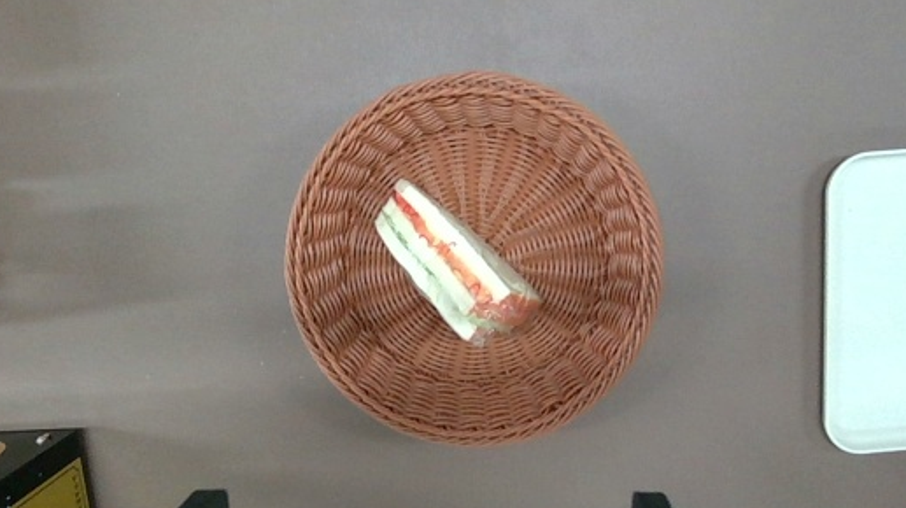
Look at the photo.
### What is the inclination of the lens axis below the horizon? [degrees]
roughly 82°

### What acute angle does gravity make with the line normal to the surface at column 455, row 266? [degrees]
roughly 44°

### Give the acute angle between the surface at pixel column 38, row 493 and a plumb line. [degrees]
roughly 2°

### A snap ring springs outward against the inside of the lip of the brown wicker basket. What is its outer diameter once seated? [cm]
roughly 27.4 centimetres

